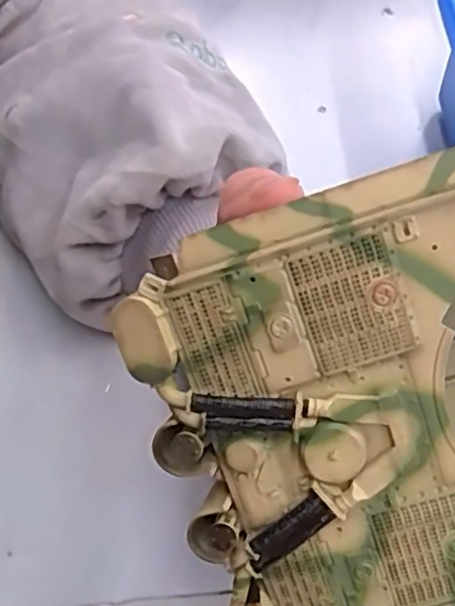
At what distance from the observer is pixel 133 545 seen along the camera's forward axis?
0.829 ft

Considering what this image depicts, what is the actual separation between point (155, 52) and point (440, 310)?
18.2 cm

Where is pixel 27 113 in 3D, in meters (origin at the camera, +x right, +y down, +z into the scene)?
(-0.079, -0.075, 0.272)

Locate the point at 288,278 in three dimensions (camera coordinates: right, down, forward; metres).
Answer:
(0.013, -0.005, 0.133)

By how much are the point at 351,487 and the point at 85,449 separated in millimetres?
161

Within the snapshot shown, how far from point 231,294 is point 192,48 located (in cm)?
17.8

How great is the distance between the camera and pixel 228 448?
139mm

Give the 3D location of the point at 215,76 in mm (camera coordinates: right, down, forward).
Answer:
(-4, -96, 284)

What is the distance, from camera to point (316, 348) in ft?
0.44

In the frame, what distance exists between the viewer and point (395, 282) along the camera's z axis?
130 millimetres

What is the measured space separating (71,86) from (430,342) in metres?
0.19

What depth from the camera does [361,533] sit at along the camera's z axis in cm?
14.1

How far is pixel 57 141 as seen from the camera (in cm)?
26.4

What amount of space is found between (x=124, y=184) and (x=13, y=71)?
0.295 ft

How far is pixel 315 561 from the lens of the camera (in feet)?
0.47

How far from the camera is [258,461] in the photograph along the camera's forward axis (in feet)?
0.45

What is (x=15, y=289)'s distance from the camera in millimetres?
306

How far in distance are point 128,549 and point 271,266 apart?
0.539ft
